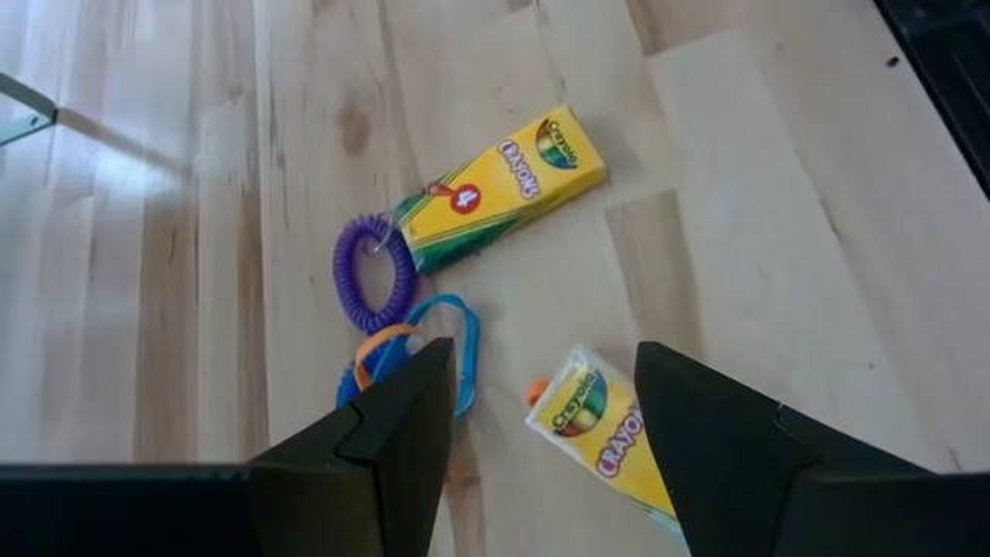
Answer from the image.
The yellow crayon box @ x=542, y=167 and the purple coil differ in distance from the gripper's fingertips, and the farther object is the purple coil.
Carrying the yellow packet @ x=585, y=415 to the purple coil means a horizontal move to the left in the frame.
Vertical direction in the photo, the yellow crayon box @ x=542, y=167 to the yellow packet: down.
